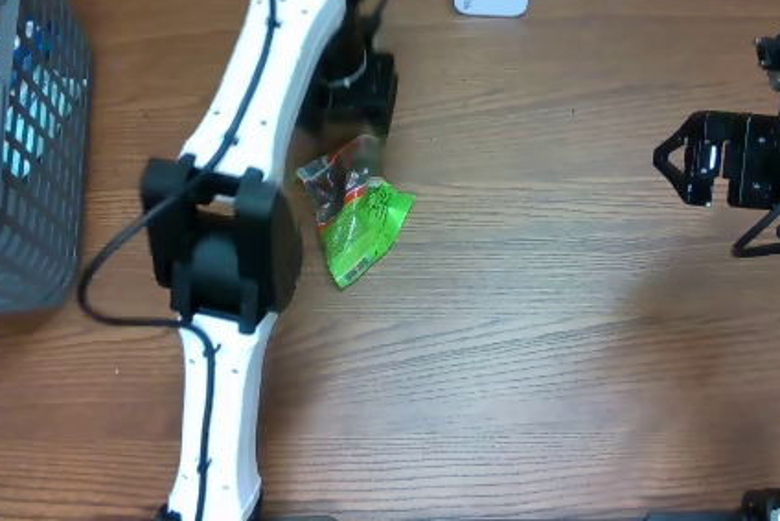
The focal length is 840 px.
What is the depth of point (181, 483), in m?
0.665
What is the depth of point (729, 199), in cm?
59.1
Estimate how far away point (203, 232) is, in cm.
59.0
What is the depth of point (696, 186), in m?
0.600
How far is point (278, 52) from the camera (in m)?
0.575
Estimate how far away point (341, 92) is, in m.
0.751
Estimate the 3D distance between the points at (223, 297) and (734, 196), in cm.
36.5
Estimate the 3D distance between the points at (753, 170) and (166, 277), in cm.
41.8
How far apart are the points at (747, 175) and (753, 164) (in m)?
0.009
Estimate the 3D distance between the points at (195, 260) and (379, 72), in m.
0.278
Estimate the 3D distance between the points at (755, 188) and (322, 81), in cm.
36.5
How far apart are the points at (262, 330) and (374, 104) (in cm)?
24.2
